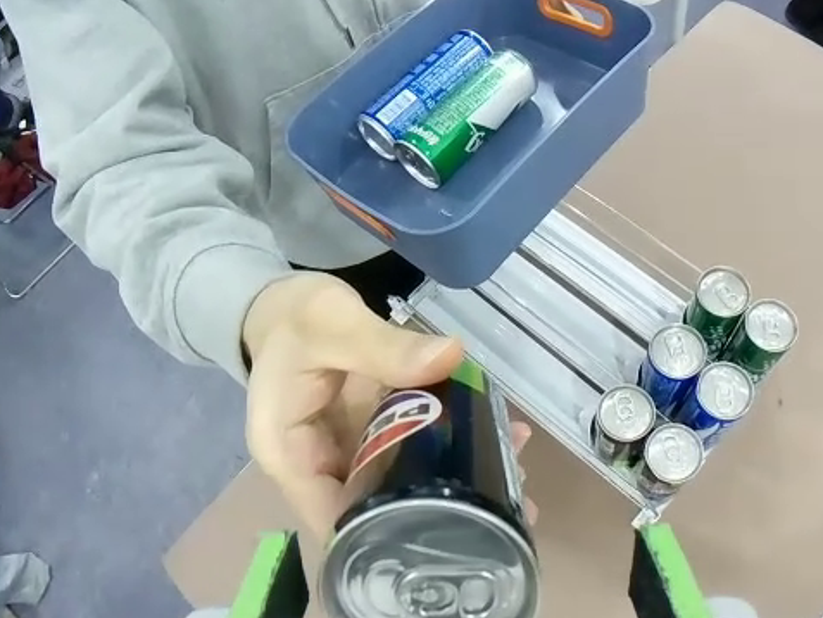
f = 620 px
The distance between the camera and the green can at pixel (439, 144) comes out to 19 inches.
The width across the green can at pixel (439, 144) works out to 2 inches.
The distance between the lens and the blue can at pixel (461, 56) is 20 inches.
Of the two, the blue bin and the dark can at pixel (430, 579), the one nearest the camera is the dark can.
